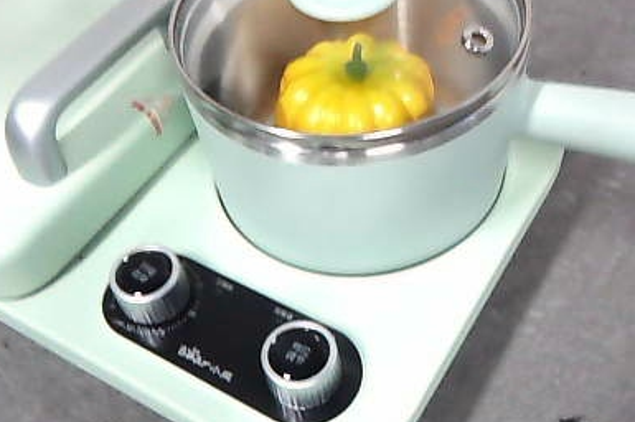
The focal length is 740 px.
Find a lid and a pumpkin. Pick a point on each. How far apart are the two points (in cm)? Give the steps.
Lid: pixel (347, 0), depth ~ 30.2 cm
Pumpkin: pixel (355, 84), depth ~ 35.5 cm
Gap in the image plane ~ 2.1 cm
Depth gap = 35.5 - 30.2 = 5.3 cm
Distance = sqrt(gap in the image plane**2 + depth gap**2) = sqrt(2.1**2 + 5.3**2) = 5.7 cm
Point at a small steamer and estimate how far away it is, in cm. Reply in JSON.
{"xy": [363, 192], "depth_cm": 30.5}
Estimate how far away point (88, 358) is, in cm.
34.2
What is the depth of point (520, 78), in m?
0.315
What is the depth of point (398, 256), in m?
0.348
